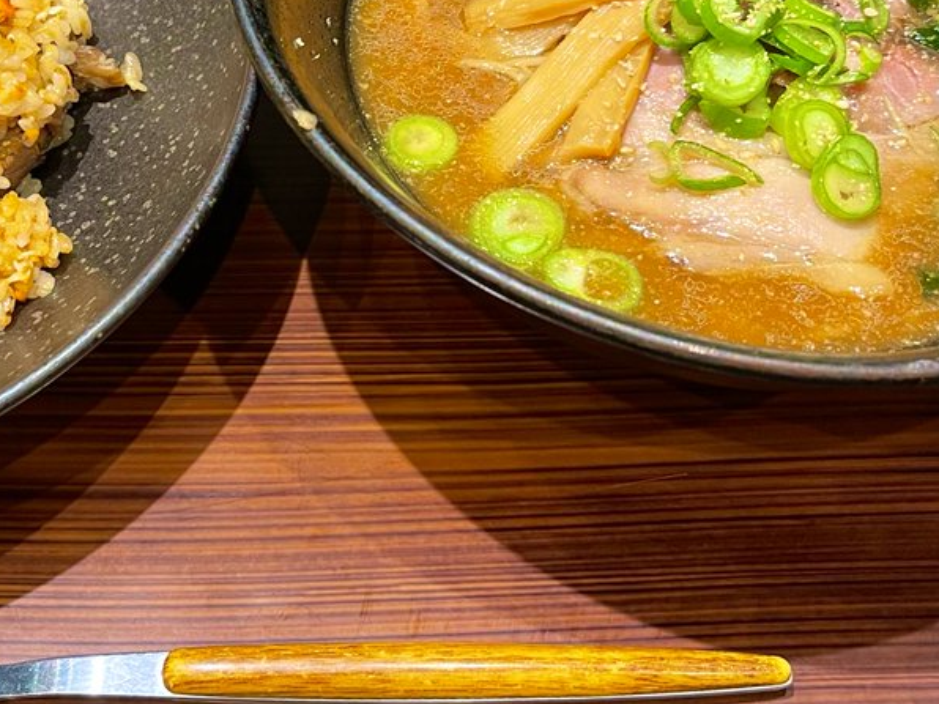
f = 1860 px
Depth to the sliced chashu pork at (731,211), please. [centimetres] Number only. 35.4
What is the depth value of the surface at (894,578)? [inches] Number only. 13.3
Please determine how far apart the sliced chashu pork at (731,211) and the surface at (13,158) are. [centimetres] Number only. 14.8
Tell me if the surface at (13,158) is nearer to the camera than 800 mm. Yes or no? yes
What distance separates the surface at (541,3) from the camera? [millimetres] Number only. 386
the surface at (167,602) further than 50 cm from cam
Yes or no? no
